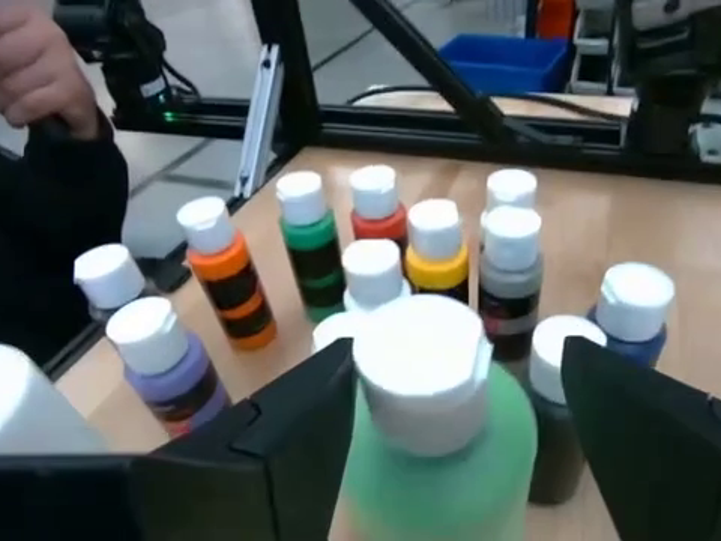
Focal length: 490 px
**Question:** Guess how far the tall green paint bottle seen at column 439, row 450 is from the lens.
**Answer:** 0.10 meters.

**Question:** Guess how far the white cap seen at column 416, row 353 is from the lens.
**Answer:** 0.09 meters.

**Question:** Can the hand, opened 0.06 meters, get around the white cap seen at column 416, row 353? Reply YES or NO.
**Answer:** YES.

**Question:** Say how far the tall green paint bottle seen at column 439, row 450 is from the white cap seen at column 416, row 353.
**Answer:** 0.02 meters.

